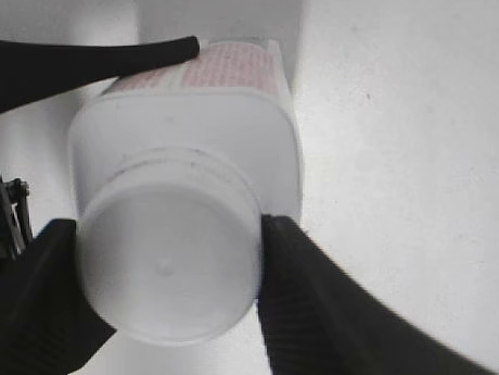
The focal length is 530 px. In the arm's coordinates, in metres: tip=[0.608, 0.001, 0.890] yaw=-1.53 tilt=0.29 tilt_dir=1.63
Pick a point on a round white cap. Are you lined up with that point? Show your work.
Round white cap: at (168, 269)
Going straight down, the gripper lands at: (170, 257)
Offset right in the image ≈ 0.003 m
Offset up in the image ≈ 0.007 m, after correcting for the viewing angle (in raw pixels, the point is below the landing spot)
Image right, in the arm's axes = (cos(yaw), sin(yaw)) = (cos(-1.53), sin(-1.53)) = (0.041, -0.999)
Image up, in the arm's axes = (-sin(yaw), cos(yaw)) = (0.999, 0.041)
Move = offset right × image right + offset up × image up = 0.003 × (0.041, -0.999) + 0.007 × (0.999, 0.041) = (0.007, -0.003) m
New position = tip + move = (0.608, 0.001) + (0.007, -0.003) = (0.615, -0.002) m
Length of the move = √(0.007² + (-0.003)²) = 0.008 m
Lined up (within 0.02 m)? 0.008 < 0.02, so yes
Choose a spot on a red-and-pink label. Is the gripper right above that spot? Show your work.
Red-and-pink label: at (227, 70)
Going straight down, the gripper lands at: (170, 257)
Offset right in the image ≈ 0.005 m
Offset up in the image ≈ 0.033 m
Image right, in the arm's axes = (cos(yaw), sin(yaw)) = (cos(-1.53), sin(-1.53)) = (0.041, -0.999)
Image up, in the arm's axes = (-sin(yaw), cos(yaw)) = (0.999, 0.041)
Move = offset right × image right + offset up × image up = 0.005 × (0.041, -0.999) + 0.033 × (0.999, 0.041) = (0.033, -0.004) m
New position = tip + move = (0.608, 0.001) + (0.033, -0.004) = (0.641, -0.003) m
Length of the move = √(0.033² + (-0.004)²) = 0.033 m
Lined up (within 0.02 m)? 0.033 ≥ 0.02, so no
